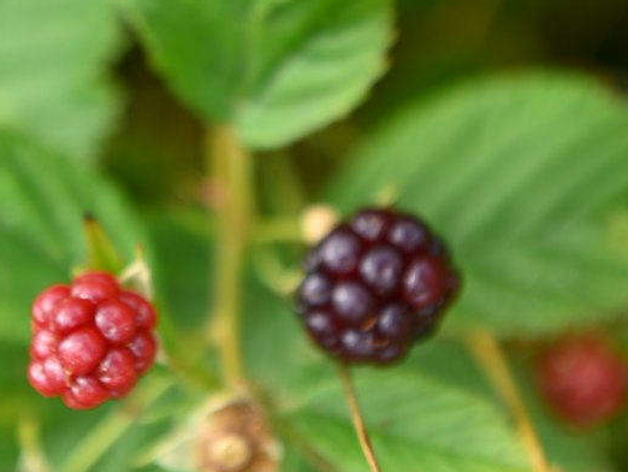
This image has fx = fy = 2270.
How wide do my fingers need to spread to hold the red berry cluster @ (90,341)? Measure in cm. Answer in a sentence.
My estimate is 1.2 centimeters.
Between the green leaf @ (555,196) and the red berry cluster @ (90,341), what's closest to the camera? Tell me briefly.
Looks like the red berry cluster.
